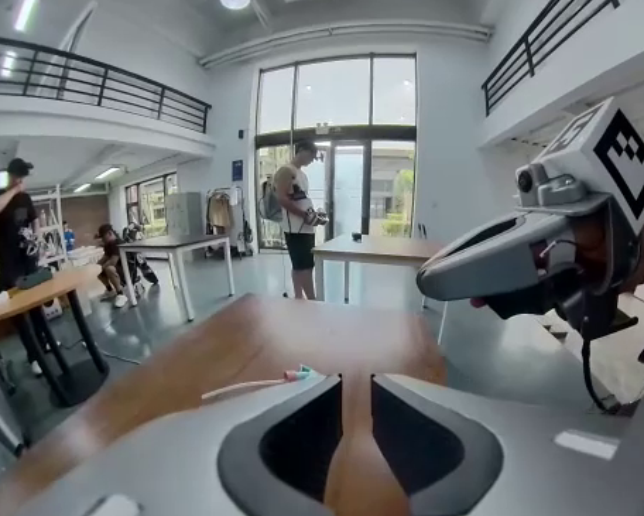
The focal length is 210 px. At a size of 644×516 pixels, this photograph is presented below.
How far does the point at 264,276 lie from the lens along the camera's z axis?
3313 mm

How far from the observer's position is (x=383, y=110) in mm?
3596

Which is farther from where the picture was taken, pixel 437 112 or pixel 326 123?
pixel 326 123

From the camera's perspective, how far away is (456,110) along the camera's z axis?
2988 millimetres

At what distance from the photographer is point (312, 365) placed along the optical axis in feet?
1.250

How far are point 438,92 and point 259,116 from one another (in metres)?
3.687

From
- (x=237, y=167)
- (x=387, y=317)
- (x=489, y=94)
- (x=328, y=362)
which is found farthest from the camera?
(x=237, y=167)

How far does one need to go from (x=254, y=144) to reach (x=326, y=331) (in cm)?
495.1

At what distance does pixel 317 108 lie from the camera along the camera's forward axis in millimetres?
3940

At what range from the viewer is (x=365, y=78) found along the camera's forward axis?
3535mm

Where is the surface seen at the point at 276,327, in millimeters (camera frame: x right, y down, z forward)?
(-119, 173, 525)

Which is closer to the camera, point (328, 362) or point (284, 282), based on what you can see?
point (328, 362)

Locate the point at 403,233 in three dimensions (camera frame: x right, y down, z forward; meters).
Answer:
(1.598, -0.495, 4.016)

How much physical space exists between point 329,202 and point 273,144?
1784 millimetres

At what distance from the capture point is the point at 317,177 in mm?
4197

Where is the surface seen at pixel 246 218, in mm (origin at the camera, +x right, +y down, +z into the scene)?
(-1600, -836, 4470)

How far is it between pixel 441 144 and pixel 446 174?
1.827ft

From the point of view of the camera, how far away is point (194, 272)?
3605mm

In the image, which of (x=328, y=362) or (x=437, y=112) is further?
(x=437, y=112)

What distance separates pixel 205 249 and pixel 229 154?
213.9cm

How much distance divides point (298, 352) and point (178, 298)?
2726 mm

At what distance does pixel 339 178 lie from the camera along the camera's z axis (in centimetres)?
413.9

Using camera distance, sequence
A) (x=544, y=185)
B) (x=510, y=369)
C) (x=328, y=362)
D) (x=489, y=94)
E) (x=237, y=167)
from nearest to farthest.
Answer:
(x=544, y=185)
(x=328, y=362)
(x=510, y=369)
(x=489, y=94)
(x=237, y=167)
